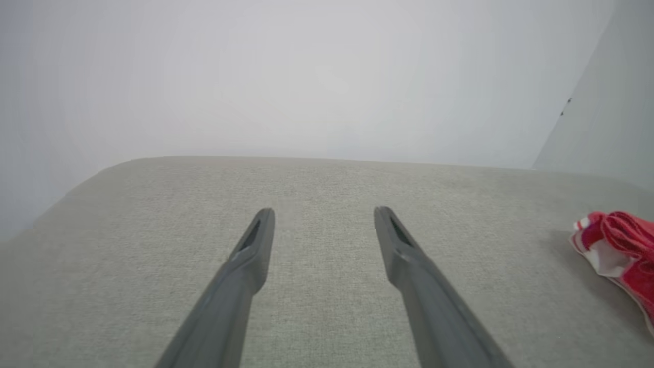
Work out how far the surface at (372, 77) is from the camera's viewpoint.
573 millimeters
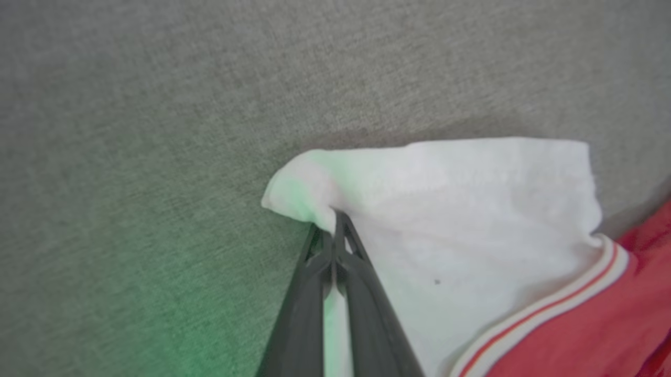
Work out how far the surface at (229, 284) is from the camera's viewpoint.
106 millimeters
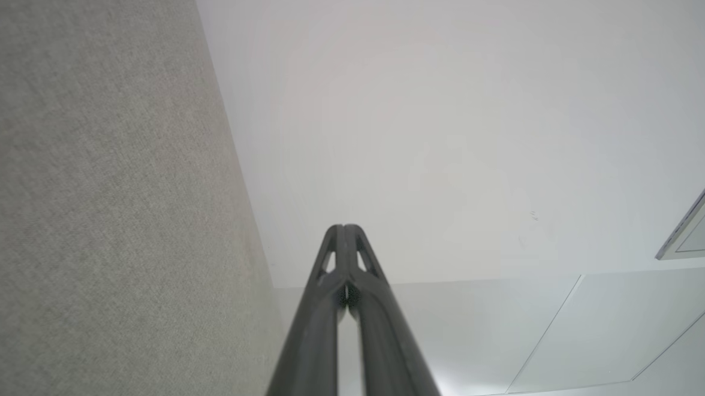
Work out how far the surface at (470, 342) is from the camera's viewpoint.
1034 millimeters
